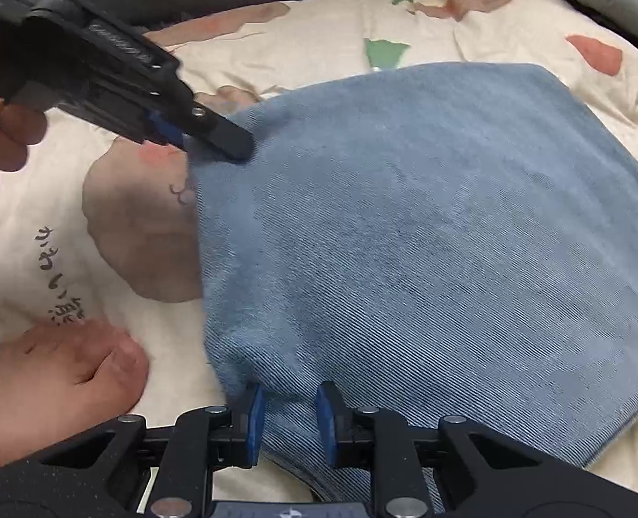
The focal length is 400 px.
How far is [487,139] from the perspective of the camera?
0.729ft

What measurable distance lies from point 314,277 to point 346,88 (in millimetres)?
148

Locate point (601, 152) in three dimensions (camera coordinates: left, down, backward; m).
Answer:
(-0.196, -0.078, -0.218)

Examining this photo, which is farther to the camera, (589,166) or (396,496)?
(589,166)

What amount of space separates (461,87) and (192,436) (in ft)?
0.88

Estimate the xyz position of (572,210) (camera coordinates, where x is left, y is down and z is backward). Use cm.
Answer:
(-14.7, -3.1, -19.6)

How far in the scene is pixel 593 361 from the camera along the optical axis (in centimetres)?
15.3

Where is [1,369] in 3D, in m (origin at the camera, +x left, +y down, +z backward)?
(0.195, 0.064, -0.180)

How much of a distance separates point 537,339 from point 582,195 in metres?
0.10

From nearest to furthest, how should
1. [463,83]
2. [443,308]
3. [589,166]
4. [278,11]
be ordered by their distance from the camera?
1. [443,308]
2. [589,166]
3. [463,83]
4. [278,11]

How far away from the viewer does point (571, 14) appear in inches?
14.05

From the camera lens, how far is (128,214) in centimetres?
25.9

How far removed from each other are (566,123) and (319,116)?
6.92 inches

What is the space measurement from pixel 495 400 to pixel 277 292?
11.0 centimetres

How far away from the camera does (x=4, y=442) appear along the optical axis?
5.58 inches

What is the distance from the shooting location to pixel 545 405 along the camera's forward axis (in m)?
0.15

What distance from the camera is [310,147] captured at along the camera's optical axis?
227 mm

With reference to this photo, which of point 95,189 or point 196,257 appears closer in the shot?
point 196,257

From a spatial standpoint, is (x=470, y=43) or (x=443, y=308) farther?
(x=470, y=43)

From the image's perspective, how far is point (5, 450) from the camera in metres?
0.14

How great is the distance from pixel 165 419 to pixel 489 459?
0.17 m

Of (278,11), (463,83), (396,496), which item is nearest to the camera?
(396,496)

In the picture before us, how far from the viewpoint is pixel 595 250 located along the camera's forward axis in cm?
18.3
